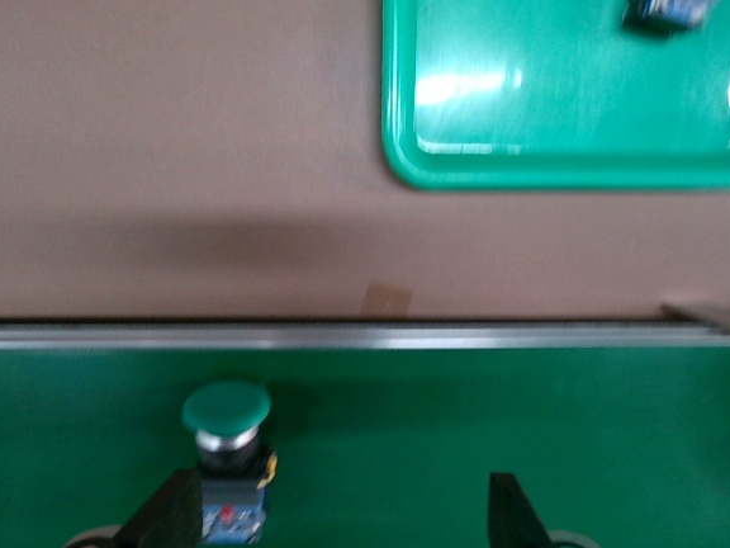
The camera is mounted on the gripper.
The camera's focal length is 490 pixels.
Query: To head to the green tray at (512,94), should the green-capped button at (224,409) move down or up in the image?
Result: Up.
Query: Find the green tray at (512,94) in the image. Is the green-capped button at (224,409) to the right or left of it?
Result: Left.
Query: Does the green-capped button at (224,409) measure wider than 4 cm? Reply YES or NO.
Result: NO.
